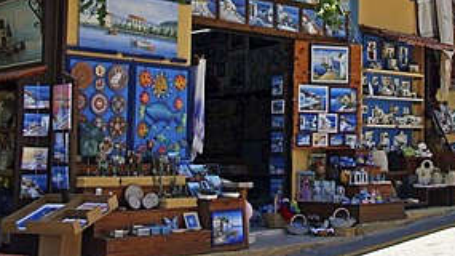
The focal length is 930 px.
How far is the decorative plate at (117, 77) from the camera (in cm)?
1052.7
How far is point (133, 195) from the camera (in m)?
9.73
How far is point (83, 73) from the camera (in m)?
10.20
